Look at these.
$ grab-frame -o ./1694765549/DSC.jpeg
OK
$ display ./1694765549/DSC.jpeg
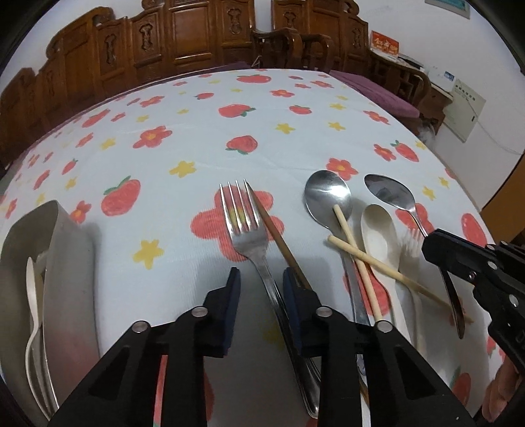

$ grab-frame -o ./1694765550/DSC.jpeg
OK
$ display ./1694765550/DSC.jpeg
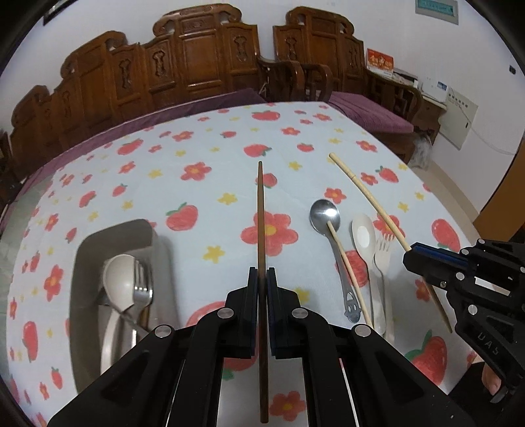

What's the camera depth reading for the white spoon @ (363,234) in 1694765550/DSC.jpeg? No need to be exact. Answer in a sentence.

The white spoon @ (363,234) in 1694765550/DSC.jpeg has a depth from the camera of 0.24 m.

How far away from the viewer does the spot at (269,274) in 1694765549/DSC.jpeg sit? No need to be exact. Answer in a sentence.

From the lens, the spot at (269,274) in 1694765549/DSC.jpeg is about 0.13 m away.

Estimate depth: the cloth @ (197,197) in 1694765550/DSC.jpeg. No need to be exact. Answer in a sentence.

Seen from the camera, the cloth @ (197,197) in 1694765550/DSC.jpeg lies at a depth of 0.30 m.

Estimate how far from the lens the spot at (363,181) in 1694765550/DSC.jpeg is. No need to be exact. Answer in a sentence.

Measured from the camera, the spot at (363,181) in 1694765550/DSC.jpeg is 0.32 m away.

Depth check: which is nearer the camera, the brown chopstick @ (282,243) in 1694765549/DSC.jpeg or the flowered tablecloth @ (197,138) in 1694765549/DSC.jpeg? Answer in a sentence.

Looking at the brown chopstick @ (282,243) in 1694765549/DSC.jpeg and the flowered tablecloth @ (197,138) in 1694765549/DSC.jpeg, the camera sits closer to the brown chopstick.

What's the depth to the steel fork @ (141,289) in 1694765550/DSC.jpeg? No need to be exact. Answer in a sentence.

The steel fork @ (141,289) in 1694765550/DSC.jpeg appears at a camera distance of 0.19 m.

